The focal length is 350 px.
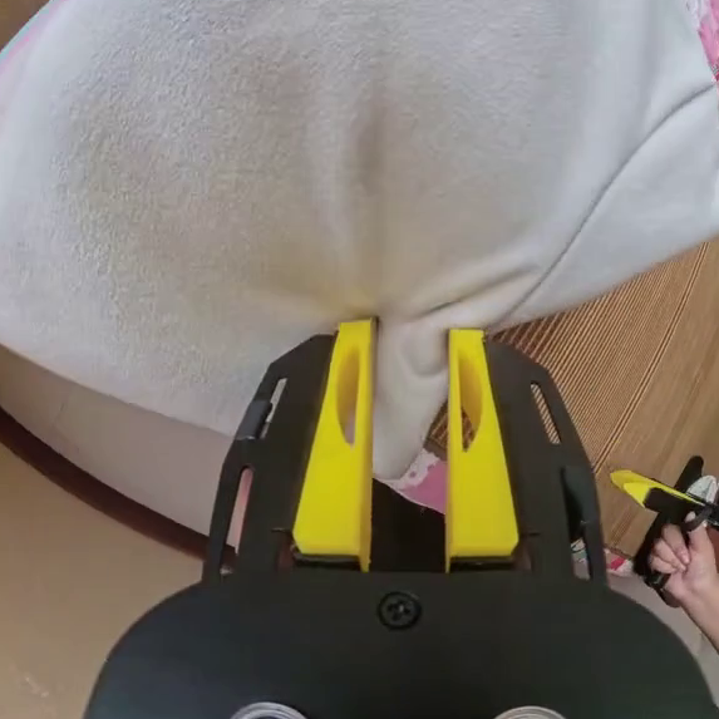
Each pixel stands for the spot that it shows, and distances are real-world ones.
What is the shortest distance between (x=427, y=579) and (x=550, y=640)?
2.3cm

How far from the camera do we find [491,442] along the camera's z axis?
3.13 inches

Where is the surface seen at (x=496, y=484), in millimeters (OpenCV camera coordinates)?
(29, 28, 71)

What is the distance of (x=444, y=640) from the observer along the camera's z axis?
44 millimetres

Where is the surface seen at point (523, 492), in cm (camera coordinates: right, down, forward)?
(3.5, 3.0, 6.9)

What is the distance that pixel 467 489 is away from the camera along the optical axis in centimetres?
7.1

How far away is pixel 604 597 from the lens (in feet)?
0.142

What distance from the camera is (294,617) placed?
4.9cm

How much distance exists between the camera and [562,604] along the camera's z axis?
0.145 ft

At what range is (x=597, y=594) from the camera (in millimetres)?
44

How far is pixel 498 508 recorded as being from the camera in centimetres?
6.7

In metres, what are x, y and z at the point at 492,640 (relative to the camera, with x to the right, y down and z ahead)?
(0.019, 0.044, 0.042)

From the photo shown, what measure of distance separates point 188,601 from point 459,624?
0.046m

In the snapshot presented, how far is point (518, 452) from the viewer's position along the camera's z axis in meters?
0.076
